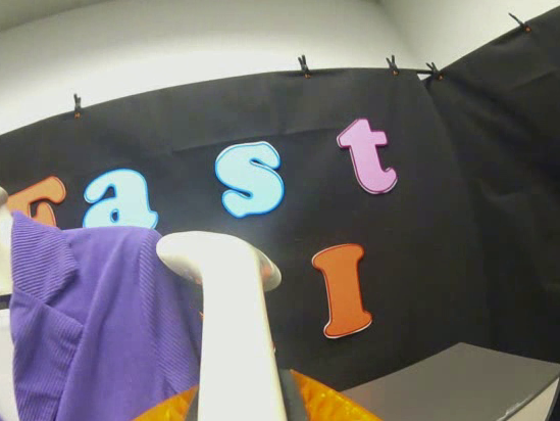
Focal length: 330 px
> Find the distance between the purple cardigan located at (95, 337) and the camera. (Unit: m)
about 0.245m
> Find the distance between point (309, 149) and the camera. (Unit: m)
about 1.097m
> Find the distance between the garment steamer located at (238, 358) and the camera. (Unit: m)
about 0.108m
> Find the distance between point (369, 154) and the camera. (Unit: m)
about 1.142m
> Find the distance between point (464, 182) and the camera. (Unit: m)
about 1.242m
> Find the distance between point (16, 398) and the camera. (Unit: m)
about 0.194m
